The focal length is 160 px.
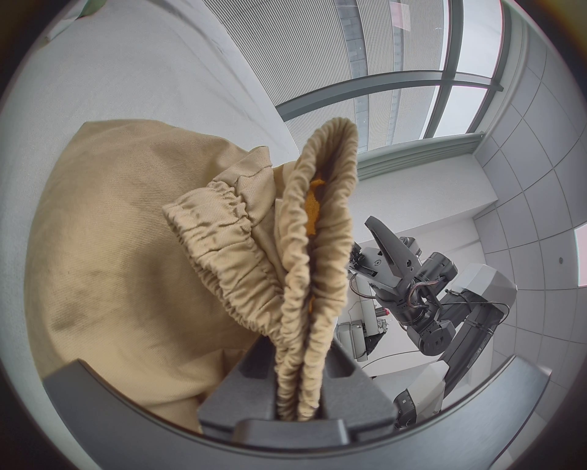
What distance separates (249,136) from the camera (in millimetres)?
367

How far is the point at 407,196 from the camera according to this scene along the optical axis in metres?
1.61

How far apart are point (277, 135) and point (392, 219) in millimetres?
1592

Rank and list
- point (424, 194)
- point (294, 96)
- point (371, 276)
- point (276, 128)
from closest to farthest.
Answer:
point (371, 276), point (276, 128), point (294, 96), point (424, 194)

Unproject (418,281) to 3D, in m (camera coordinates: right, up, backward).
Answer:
(0.197, -0.074, -0.203)

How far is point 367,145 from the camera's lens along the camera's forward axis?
4.831 feet

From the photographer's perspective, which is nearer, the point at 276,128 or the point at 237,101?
the point at 237,101

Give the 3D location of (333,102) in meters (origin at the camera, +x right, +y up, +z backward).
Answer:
(0.300, 0.992, -0.954)

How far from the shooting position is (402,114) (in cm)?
108.2

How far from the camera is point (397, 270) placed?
14.4 centimetres

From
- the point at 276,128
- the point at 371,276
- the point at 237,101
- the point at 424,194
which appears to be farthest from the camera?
the point at 424,194

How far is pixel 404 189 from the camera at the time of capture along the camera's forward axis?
163.4 cm

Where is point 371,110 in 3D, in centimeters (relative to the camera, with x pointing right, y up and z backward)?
(67.0, 107.5, -105.6)

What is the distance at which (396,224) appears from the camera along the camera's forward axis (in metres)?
1.63

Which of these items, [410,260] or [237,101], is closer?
[410,260]

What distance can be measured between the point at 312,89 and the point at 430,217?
179.9 centimetres

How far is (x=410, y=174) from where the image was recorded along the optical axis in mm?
1626

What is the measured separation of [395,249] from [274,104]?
1390 millimetres

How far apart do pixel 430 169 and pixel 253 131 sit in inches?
88.54

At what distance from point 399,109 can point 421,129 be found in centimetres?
50.8

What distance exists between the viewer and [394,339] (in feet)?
6.19

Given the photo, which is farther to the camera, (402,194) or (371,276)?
(402,194)

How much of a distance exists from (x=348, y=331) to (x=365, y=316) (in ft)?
1.04
